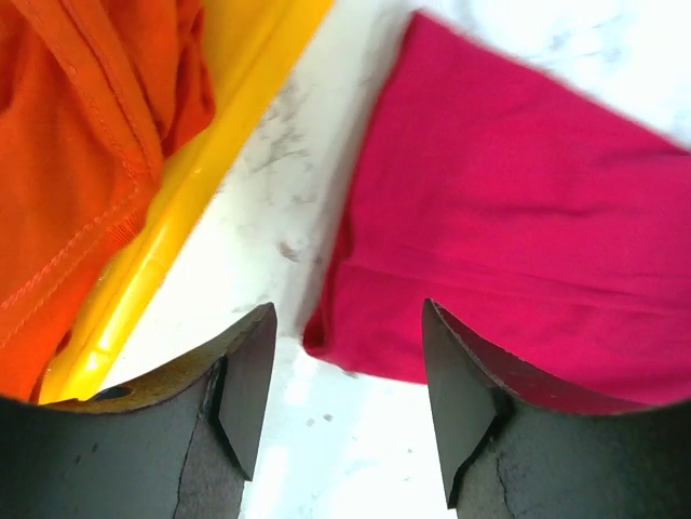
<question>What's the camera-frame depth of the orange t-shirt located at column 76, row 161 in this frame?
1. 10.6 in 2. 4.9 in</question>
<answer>2.</answer>
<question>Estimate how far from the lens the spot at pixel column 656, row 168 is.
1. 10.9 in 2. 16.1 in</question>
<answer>1.</answer>
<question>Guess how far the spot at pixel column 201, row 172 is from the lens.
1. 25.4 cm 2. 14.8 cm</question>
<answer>2.</answer>
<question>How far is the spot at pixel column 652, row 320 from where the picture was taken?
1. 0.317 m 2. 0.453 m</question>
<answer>1.</answer>
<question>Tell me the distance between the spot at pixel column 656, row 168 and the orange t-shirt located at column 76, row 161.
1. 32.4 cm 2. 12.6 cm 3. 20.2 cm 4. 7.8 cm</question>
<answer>1.</answer>
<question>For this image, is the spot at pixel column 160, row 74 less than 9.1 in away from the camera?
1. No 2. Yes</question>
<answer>2.</answer>
